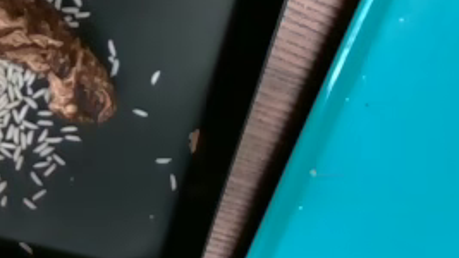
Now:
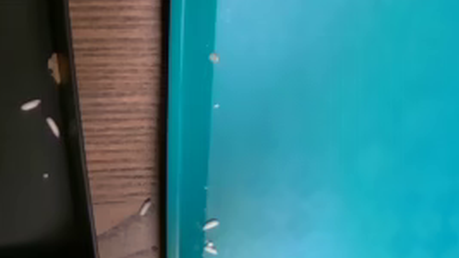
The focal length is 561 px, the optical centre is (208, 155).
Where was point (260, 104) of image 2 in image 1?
[332, 216]
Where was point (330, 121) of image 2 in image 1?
[379, 246]
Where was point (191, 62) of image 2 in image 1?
[297, 171]
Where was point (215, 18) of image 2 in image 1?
[325, 143]
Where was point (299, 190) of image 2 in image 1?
out of view
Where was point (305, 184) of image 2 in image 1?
out of view
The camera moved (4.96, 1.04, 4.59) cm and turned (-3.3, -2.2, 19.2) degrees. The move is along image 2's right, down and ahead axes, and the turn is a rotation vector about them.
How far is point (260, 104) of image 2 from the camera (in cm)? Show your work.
Same point in image 1: (332, 216)
Lens distortion: small
Without the rotation = (332, 216) rotated by (3.3, 2.2, -19.2) degrees = (362, 137)
Parallax in x = 362 - 260 = 102 px
Pixels from centre = 362 - 208 = 154 px
Depth = (focal length · move right - pixels from centre · move ahead) / parallax = (561 · 4.96 - 154 · 4.59) / 102 = (2782.56 - 706.86) / 102 = 2075.7 / 102 = 20.3 cm
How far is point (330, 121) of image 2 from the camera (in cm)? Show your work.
Same point in image 1: (379, 246)
Lens distortion: small
Without the rotation = (379, 246) rotated by (3.3, 2.2, -19.2) degrees = (417, 149)
Parallax in x = 417 - 330 = 87 px
Pixels from centre = 417 - 208 = 209 px
Depth = (focal length · move right - pixels from centre · move ahead) / parallax = (561 · 4.96 - 209 · 4.59) / 87 = (2782.56 - 959.31) / 87 = 1823.25 / 87 = 21.0 cm
